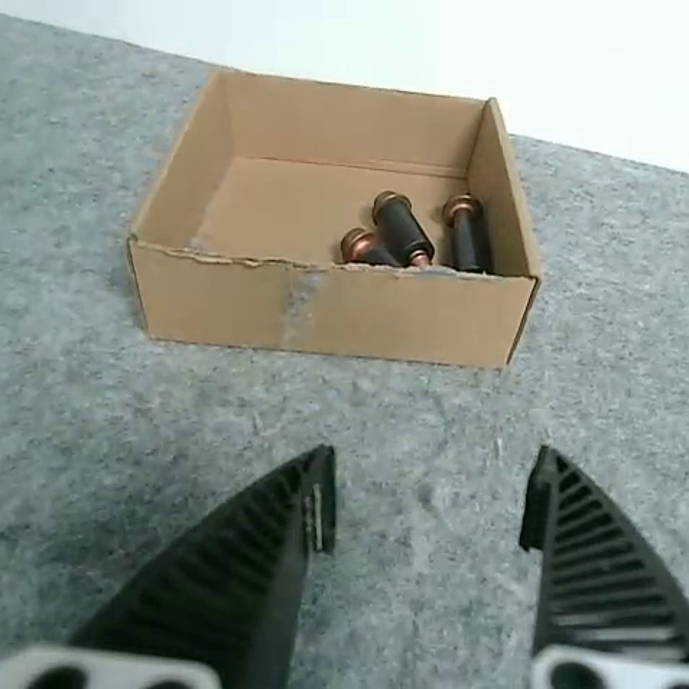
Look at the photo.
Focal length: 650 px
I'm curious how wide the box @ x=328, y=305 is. 0.150 m
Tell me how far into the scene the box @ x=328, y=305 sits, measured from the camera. 0.245 m
